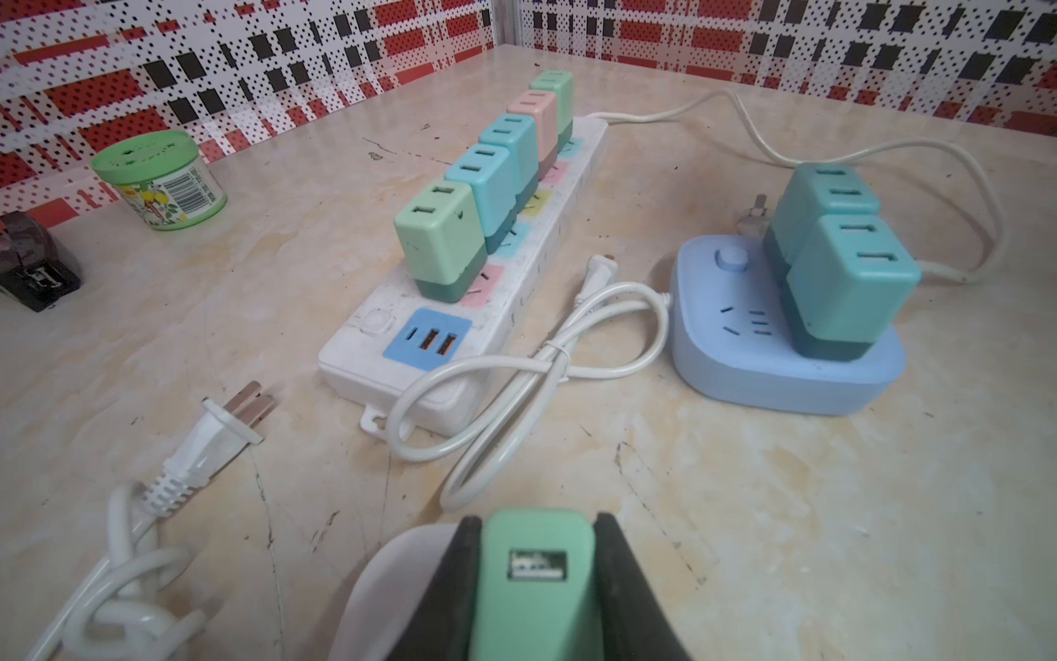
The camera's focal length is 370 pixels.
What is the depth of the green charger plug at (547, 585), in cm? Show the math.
Actual size ≈ 2.3 cm
Edge pixels: (477, 585), (594, 585)
Size in the image = 594 − 477 = 117 px
Distance = focal length × actual size ÷ size in the image = 370 × 2.3 ÷ 117 = 7.3 cm
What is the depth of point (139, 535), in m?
0.157
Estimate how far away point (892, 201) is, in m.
0.294
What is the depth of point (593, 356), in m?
0.212
